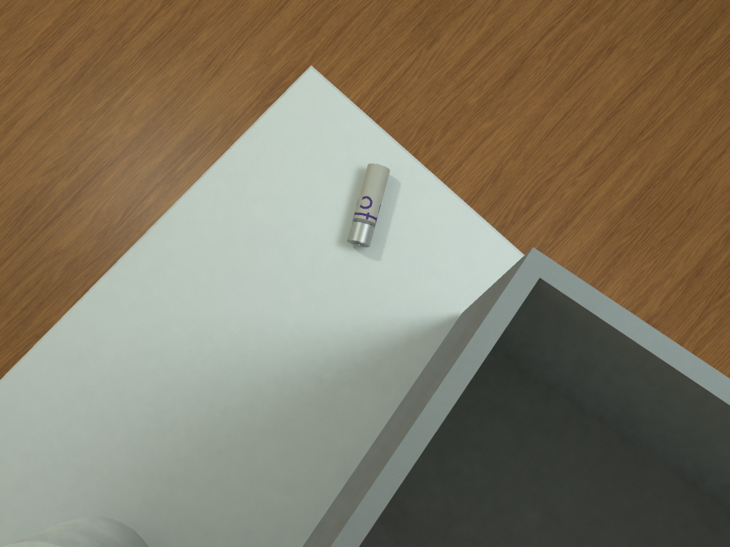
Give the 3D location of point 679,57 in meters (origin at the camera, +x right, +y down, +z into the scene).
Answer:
(0.453, -0.311, 1.197)

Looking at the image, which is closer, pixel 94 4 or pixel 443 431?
pixel 443 431

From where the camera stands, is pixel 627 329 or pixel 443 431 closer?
pixel 627 329

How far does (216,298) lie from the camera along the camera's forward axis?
0.509 meters

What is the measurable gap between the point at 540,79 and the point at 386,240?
2.503 ft

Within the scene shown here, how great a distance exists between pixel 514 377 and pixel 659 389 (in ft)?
0.578

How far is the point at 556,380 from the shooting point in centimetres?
45.9

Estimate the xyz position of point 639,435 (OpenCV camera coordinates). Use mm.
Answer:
(148, 88, 450)

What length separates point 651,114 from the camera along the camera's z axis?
1.184 metres

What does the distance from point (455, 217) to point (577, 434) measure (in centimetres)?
14.9

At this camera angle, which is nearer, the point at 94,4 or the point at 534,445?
the point at 534,445

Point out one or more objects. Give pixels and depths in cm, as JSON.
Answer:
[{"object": "battery", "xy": [368, 205], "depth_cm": 50.3}]

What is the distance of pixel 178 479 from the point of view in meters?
0.493

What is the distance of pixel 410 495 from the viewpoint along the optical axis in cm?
48.8

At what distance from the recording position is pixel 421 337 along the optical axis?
0.506 m

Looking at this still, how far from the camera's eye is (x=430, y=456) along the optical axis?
492mm

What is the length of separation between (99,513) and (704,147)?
38.95 inches

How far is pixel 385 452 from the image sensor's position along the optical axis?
0.326 meters
